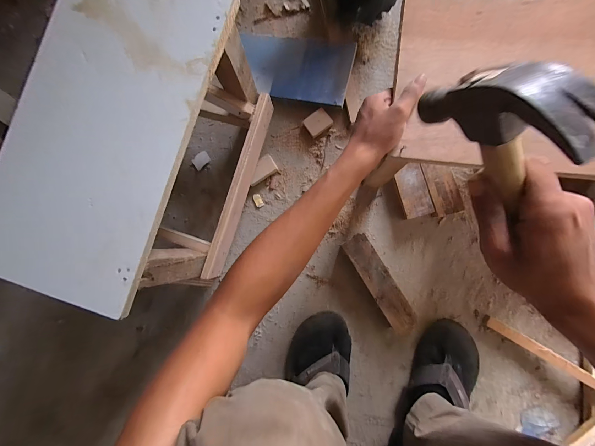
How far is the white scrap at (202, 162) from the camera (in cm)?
60.1
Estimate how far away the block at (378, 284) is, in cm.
51.9
